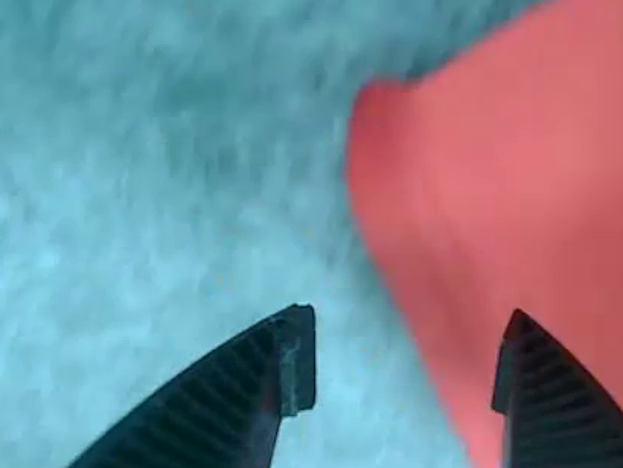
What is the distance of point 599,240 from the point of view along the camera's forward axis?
129 mm

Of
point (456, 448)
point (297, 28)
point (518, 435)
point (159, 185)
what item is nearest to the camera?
point (518, 435)

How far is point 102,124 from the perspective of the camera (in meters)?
0.134

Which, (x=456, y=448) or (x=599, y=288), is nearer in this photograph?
(x=599, y=288)

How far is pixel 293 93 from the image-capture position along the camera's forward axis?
0.123 m

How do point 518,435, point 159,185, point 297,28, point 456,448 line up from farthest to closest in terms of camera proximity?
point 456,448 > point 159,185 > point 297,28 > point 518,435

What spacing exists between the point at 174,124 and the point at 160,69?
0.011 m

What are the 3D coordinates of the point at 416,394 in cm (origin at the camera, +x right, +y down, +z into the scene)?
(2.5, 3.8, 16.2)

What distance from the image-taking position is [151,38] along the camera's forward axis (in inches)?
4.80

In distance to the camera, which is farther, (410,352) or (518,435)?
(410,352)

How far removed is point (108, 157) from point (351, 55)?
0.053 metres

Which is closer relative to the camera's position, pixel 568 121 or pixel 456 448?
pixel 568 121

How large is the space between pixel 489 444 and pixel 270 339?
7.3 centimetres

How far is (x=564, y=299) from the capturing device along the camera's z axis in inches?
5.45

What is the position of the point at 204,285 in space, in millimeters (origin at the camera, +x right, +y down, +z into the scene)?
(-23, 11, 153)

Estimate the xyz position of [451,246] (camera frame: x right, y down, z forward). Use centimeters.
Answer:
(2.8, 0.2, 13.6)

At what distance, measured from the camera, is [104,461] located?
0.092 m

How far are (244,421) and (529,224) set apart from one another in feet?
0.216

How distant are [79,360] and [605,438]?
12.5 cm

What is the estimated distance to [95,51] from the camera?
12.5 cm

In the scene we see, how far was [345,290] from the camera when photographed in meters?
0.147

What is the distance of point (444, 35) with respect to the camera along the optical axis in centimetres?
11.3

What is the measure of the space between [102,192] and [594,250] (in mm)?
99
